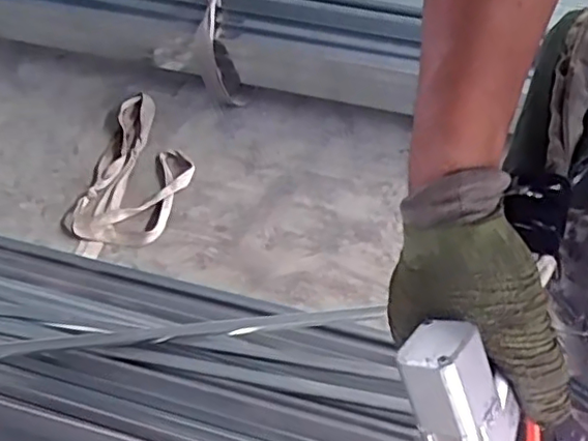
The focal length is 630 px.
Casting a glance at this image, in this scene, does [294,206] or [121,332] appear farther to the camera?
[294,206]

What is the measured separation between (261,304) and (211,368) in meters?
0.186

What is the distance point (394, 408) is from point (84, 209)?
890 mm

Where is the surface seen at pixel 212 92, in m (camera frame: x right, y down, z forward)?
(-0.223, -0.351, 1.723)

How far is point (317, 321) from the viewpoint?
1189mm

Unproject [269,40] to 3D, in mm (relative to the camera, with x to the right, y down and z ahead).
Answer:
(-59, -433, 1510)

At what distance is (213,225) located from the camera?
154.9cm

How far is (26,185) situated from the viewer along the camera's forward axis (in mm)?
1647

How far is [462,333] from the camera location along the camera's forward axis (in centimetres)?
32.5

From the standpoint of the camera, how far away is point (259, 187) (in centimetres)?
159.7

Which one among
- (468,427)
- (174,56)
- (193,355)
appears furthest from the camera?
(174,56)

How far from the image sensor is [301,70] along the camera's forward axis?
1542 mm

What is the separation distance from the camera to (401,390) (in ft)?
3.694

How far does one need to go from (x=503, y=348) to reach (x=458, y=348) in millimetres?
37

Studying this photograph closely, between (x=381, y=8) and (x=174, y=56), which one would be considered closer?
(x=381, y=8)

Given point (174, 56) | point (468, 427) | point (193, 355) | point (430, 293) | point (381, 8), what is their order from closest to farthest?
point (468, 427)
point (430, 293)
point (193, 355)
point (381, 8)
point (174, 56)

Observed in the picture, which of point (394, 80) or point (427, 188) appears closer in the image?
point (427, 188)

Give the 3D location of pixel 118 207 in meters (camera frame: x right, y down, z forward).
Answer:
(-0.437, -0.032, 1.568)

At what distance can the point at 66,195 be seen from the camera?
1600 mm

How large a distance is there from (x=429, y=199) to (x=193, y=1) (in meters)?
1.366

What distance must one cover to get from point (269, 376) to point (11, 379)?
47.2 centimetres

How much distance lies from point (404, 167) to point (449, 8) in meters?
1.251

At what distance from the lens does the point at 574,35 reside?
45.7 cm
